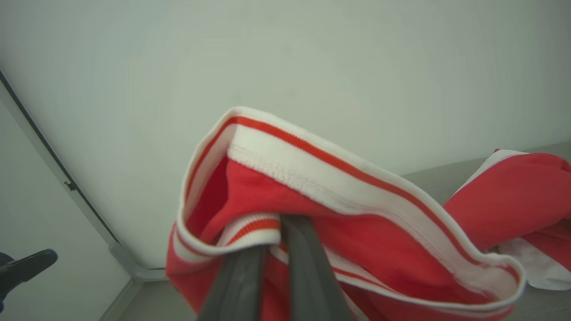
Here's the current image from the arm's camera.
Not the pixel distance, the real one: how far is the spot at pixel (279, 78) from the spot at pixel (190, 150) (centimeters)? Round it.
31 centimetres

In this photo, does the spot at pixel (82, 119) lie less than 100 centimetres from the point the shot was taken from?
yep

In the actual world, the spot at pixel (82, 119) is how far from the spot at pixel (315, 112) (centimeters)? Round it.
66 centimetres

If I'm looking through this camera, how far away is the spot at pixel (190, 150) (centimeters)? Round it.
59 centimetres

